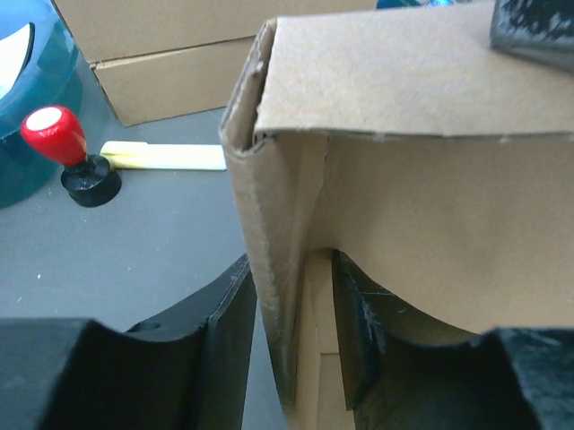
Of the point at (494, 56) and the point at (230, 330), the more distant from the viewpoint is the point at (230, 330).
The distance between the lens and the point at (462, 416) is four centimetres.
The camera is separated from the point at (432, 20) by eight centimetres.
